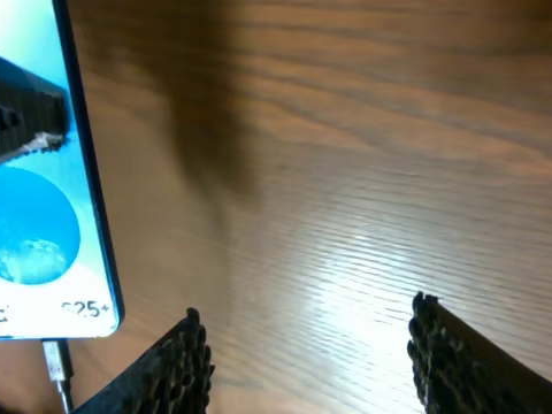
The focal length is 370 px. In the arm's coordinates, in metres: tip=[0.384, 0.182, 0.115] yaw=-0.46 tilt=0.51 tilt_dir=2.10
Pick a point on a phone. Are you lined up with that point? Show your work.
Phone: pixel (22, 214)
Where the gripper would land: (394, 237)
Gap right in the picture ~ -0.140 m
Gap up in the picture ~ 0.019 m
Picture right, in the arm's axes = (cos(yaw), sin(yaw)) = (cos(-0.46), sin(-0.46)) = (0.896, -0.444)
Picture up, in the arm's axes = (-sin(yaw), cos(yaw)) = (0.444, 0.896)
Move = gap right * picture right + gap up * picture up = -0.140 * (0.896, -0.444) + 0.019 * (0.444, 0.896) = (-0.117, 0.079) m
Goal = tip + move = (0.384, 0.182) + (-0.117, 0.079) = (0.267, 0.261) m
Distance to move = sqrt((-0.117)**2 + 0.079**2) = 0.141 m
Lined up (within 0.02 m)? 0.141 >= 0.02, so no
